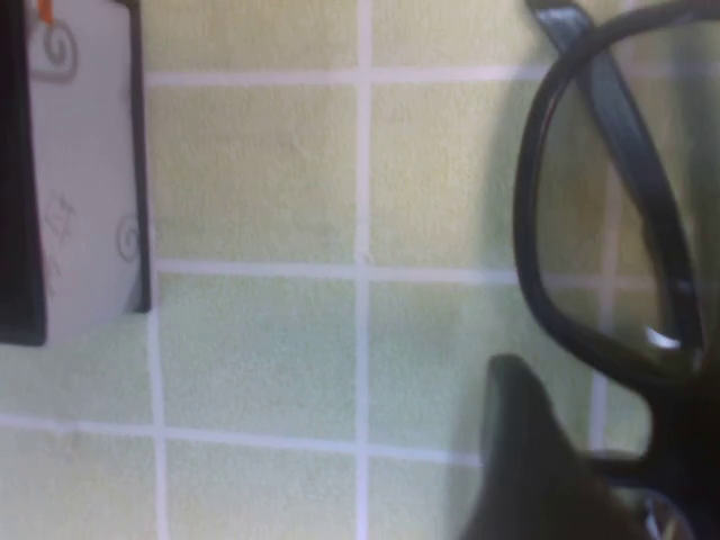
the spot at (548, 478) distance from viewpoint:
3.0 inches.
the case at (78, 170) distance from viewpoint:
4.8 inches.
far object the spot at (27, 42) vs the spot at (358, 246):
The spot at (358, 246).
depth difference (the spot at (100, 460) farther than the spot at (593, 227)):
1.3 inches.
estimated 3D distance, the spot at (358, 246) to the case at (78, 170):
2.2 inches.
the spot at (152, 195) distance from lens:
5.8 inches.
